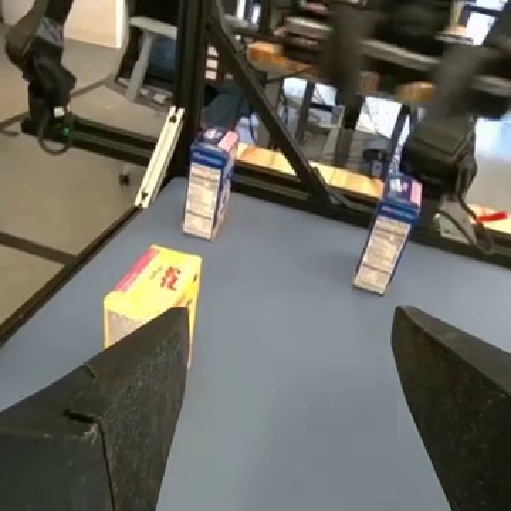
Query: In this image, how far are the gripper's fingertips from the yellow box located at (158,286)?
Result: about 21.2 cm
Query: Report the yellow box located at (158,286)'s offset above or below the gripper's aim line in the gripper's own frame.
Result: 7.5 cm down
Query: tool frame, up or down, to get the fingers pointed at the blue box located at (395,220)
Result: down
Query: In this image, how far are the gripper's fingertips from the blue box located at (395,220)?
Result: about 40.0 cm
